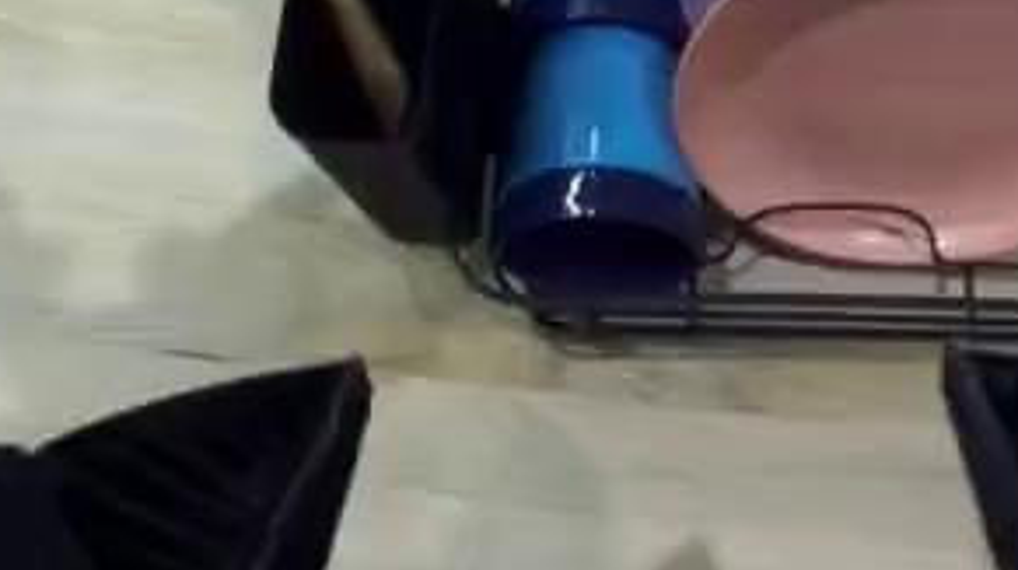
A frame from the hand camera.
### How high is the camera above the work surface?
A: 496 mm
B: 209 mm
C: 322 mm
A

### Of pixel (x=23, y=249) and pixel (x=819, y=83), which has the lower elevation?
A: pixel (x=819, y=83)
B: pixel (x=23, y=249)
B

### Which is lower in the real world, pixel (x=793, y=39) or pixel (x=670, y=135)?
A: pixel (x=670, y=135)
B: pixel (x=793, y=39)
A

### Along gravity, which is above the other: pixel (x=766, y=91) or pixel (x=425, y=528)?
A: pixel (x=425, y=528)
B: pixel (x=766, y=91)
B

